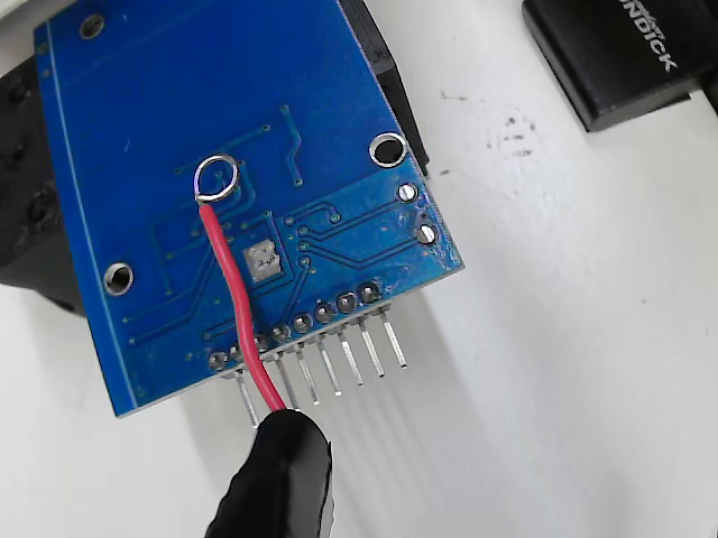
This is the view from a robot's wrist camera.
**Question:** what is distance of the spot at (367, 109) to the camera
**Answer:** about 17.6 cm

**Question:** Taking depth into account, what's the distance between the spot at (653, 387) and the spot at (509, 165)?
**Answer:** about 8.6 cm

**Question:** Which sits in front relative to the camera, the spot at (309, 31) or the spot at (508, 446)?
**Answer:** the spot at (309, 31)

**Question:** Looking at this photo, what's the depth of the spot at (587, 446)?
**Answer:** about 22.4 cm

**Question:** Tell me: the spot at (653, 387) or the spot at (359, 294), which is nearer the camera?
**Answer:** the spot at (359, 294)

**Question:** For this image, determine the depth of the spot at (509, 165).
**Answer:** about 24.8 cm

